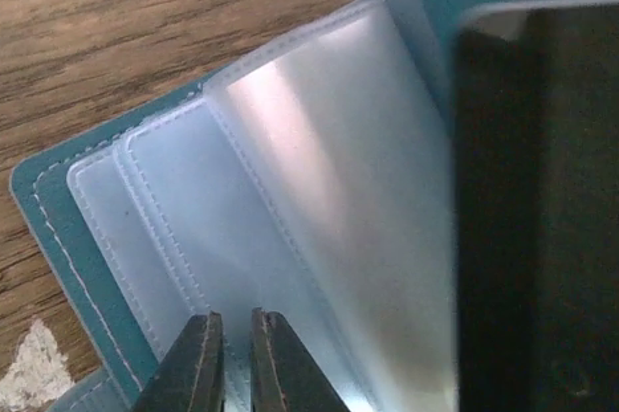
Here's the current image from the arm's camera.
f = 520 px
how much to move the arm left or right and up or down so it lines up with the teal card holder at (243,178)
Roughly is fine.
Right: 0 inches / up: 1 inch.
